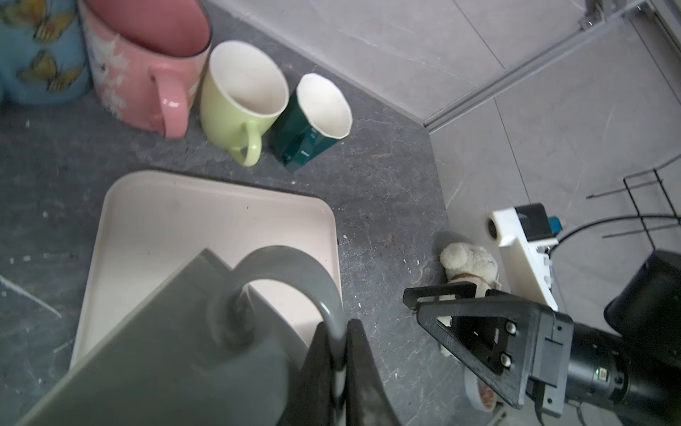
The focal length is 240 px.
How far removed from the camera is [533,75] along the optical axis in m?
0.602

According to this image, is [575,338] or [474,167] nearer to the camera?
[575,338]

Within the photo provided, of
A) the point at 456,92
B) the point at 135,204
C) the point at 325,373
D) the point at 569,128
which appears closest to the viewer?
the point at 325,373

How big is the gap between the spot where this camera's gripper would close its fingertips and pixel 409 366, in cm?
40.1

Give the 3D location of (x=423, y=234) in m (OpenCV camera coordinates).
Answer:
(0.198, 0.068, 0.564)

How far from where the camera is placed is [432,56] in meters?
0.553

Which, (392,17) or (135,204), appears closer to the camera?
(135,204)

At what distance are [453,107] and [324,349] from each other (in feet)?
2.585

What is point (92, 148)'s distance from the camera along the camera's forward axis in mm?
236

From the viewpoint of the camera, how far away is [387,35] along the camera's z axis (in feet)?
1.622

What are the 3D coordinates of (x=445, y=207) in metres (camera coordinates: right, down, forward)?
(0.297, 0.010, 0.673)

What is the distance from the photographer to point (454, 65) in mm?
583

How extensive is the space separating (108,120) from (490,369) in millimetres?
407

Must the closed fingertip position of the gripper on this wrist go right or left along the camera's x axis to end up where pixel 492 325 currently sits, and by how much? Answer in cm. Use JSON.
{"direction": "right", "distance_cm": 12.1}

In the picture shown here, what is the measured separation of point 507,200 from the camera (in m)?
0.616

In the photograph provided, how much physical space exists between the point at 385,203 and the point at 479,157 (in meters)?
0.368

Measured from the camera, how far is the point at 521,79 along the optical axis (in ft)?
2.023

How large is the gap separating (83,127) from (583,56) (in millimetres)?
886

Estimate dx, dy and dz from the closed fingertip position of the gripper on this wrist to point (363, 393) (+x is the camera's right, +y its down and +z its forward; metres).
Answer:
(0.006, -0.003, -0.032)

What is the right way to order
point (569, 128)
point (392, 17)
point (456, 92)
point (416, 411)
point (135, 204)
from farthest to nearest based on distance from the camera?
point (456, 92), point (569, 128), point (392, 17), point (416, 411), point (135, 204)

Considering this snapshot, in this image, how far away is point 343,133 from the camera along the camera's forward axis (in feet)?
1.038

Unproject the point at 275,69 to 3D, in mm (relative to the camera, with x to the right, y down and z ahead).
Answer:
(-77, -149, 283)

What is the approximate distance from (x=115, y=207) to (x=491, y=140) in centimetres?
78.7

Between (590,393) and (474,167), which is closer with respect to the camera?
(590,393)

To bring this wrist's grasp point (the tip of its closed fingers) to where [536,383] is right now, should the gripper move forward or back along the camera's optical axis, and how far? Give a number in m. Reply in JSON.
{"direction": "forward", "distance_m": 0.075}

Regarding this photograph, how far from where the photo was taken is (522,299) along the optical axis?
174 mm

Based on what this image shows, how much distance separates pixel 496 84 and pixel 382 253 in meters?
0.547
